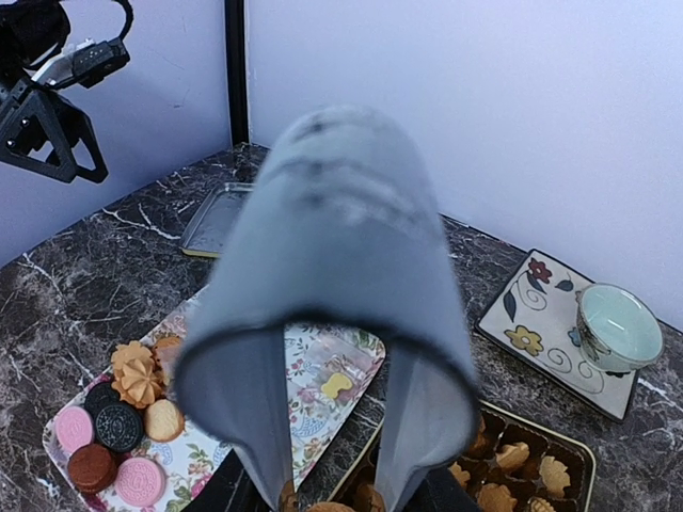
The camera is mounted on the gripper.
> A mislabeled point sits on the pink cookie at column 141, row 479 although it was supposed to mark the tan cookie at column 513, row 456. Is the mistake an offset to the right or left?
Left.
> Which should a helper touch first if told to work through the objects from left to right in this photo, the tan cookie at column 513, row 456 or the pink cookie at column 141, row 479?
The pink cookie.
